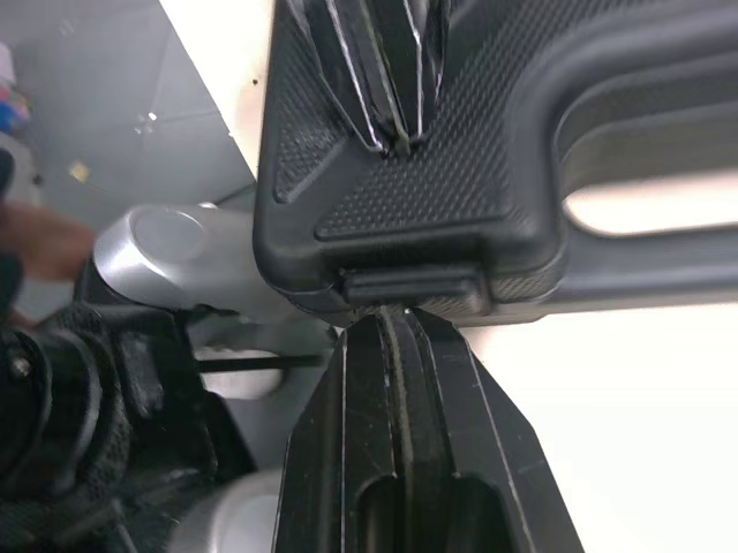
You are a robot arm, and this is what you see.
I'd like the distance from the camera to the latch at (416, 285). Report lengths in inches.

about 3.7 inches

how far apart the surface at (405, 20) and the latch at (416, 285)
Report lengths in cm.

about 5.1 centimeters

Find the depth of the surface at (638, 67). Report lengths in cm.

about 8.9 centimeters

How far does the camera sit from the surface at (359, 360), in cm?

about 7.4 centimeters

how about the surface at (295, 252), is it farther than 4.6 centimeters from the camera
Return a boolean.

true

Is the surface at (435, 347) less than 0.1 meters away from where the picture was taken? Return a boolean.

true

